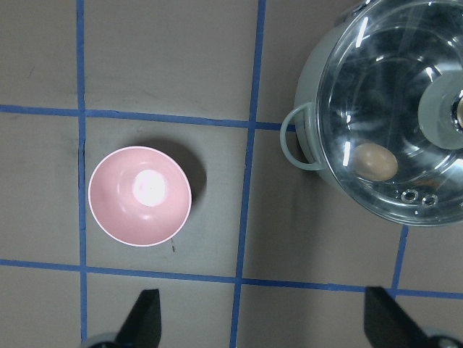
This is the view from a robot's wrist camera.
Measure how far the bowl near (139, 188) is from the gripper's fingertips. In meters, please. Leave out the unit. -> 0.355
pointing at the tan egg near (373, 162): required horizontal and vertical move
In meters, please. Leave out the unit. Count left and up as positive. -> [-0.157, +0.046]
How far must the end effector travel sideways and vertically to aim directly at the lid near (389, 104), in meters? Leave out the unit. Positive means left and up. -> [-0.179, +0.117]
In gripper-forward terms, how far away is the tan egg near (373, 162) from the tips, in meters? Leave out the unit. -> 0.250
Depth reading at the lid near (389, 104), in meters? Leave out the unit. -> 0.410
